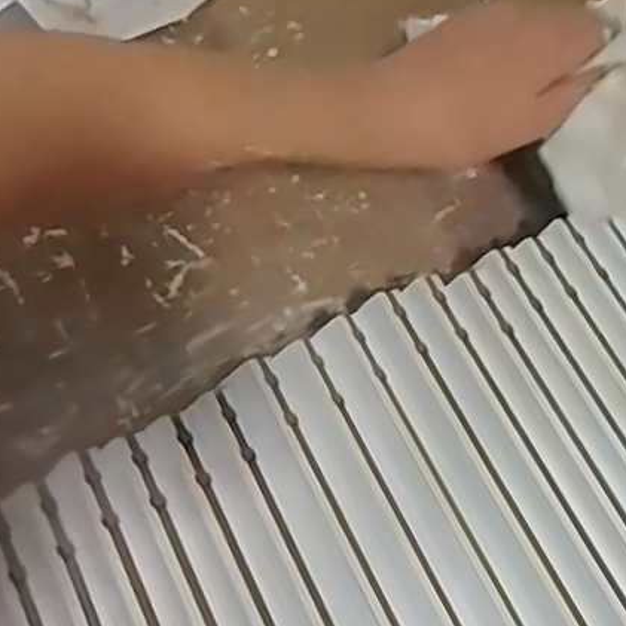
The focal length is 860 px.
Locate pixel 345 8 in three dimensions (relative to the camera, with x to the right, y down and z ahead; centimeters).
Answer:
(2.0, -17.8, 49.1)

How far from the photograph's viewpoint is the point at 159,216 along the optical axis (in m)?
0.447

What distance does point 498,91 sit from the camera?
347 mm

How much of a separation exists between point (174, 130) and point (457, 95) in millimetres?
116

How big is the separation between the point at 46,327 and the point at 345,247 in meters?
0.152

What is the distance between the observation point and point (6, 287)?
0.438 metres

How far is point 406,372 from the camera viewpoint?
0.385 metres

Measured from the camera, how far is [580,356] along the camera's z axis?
0.395 m

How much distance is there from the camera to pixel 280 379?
383 millimetres

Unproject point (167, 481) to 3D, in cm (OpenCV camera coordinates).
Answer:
(-6.0, 7.0, 36.9)

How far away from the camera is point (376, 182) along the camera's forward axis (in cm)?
45.6

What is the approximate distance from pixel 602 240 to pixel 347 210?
13.2 centimetres

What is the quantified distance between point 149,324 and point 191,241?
0.048m

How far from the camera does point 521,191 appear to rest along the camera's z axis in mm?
450

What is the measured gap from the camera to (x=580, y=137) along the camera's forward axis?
0.367 metres

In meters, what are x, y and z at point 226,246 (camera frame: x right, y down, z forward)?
(-0.043, -0.035, 0.442)
